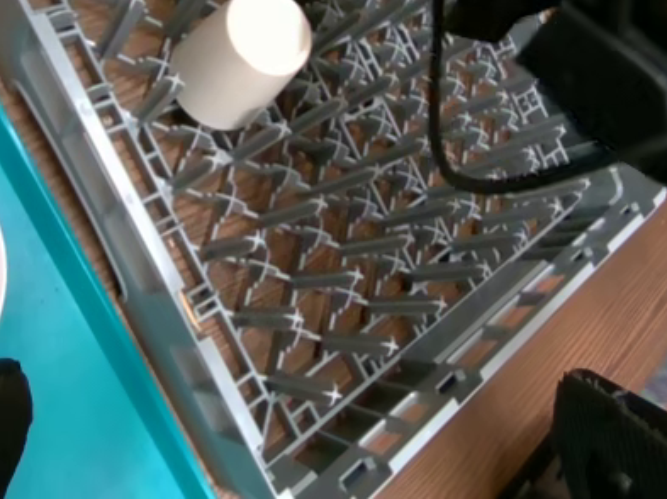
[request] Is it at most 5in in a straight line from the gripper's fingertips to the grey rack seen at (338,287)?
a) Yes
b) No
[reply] b
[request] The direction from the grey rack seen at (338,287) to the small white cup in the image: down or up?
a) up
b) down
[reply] a
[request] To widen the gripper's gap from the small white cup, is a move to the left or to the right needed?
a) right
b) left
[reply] a
